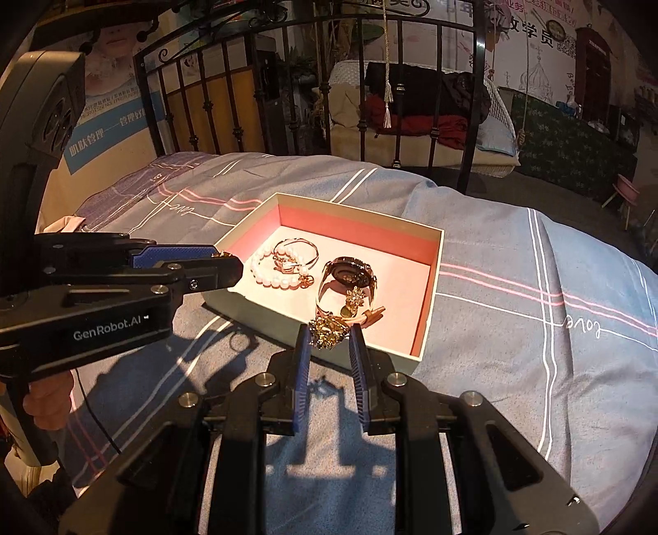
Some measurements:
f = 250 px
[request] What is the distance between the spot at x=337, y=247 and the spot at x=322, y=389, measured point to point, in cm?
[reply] Best guess: 16.3 centimetres.
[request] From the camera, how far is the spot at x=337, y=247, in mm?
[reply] Depth: 289 millimetres.
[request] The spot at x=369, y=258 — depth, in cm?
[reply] The spot at x=369, y=258 sits about 27.5 centimetres away.
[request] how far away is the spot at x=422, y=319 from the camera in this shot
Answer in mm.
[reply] The camera is 195 millimetres from the spot at x=422, y=319.
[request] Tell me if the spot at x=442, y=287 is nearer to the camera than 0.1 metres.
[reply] no
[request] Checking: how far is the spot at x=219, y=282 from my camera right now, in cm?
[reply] 12.5 centimetres, roughly.
